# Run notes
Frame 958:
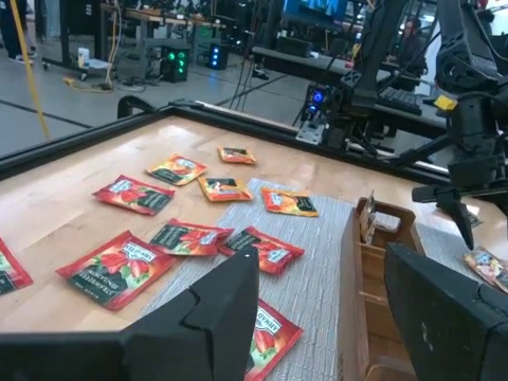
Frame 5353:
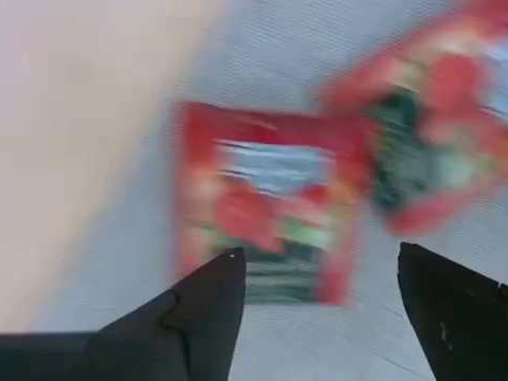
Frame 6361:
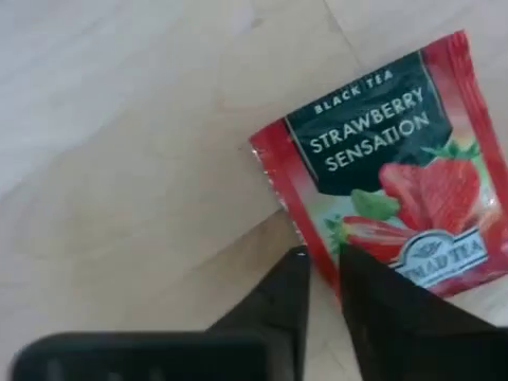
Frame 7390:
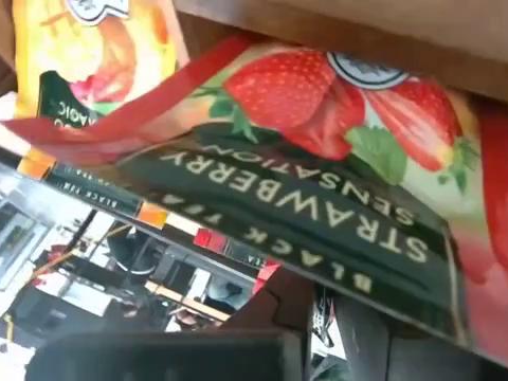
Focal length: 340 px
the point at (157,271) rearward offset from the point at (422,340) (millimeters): 2720
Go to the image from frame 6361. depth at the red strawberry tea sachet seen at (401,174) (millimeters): 75
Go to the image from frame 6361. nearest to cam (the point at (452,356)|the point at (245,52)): point at (452,356)
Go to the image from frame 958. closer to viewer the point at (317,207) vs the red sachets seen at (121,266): red sachets seen at (121,266)
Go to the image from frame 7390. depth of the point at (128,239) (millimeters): 2925
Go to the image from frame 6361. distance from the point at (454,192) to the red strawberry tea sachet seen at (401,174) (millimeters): 14
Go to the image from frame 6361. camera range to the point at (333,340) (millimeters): 87
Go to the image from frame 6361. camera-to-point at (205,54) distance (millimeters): 71
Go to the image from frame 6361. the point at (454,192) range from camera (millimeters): 76
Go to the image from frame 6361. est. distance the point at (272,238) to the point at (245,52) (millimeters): 41
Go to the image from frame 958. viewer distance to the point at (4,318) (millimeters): 257
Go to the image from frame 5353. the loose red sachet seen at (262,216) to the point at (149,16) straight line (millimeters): 71
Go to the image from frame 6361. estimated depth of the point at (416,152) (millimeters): 74
